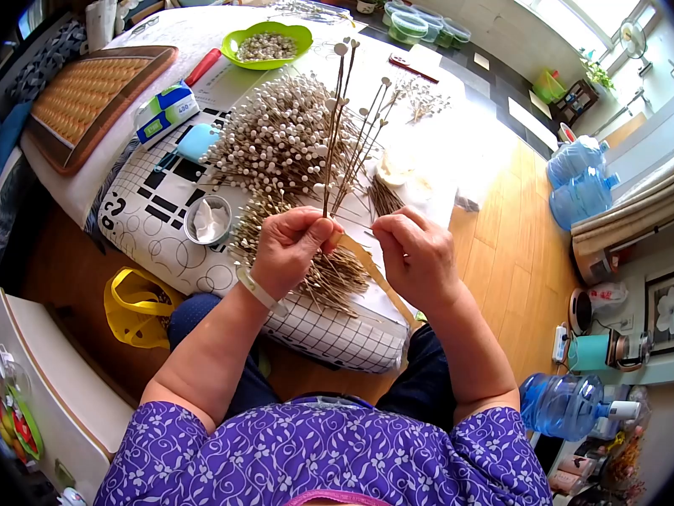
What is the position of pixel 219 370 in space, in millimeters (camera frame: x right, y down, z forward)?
(-136, 135, 254)

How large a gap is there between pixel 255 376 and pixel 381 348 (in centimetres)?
20.7

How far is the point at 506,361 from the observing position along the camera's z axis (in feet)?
0.860

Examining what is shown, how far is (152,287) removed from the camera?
2.033ft

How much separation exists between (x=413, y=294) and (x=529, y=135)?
1850 mm

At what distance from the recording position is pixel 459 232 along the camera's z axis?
0.938m

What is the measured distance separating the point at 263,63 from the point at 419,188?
0.489m

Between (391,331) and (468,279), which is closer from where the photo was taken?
(391,331)

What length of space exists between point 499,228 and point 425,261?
1006 millimetres

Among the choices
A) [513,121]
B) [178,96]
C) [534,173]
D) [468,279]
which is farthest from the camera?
[513,121]

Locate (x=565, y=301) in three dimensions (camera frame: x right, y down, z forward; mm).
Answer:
(1252, 271, 982)

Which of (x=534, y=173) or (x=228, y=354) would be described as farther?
(x=534, y=173)

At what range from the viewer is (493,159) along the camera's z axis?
1.070 meters

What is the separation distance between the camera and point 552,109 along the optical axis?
1.654 m

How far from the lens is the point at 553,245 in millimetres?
1044

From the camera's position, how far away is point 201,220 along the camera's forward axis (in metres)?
0.380

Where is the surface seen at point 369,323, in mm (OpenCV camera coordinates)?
(52, 112, 399)

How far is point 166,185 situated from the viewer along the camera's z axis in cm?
40.6

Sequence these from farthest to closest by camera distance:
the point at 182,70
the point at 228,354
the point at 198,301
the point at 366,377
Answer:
the point at 366,377 → the point at 182,70 → the point at 198,301 → the point at 228,354

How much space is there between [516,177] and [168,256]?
149.9cm

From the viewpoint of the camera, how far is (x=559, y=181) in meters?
1.076

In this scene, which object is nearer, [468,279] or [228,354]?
[228,354]

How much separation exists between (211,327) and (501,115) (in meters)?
1.894
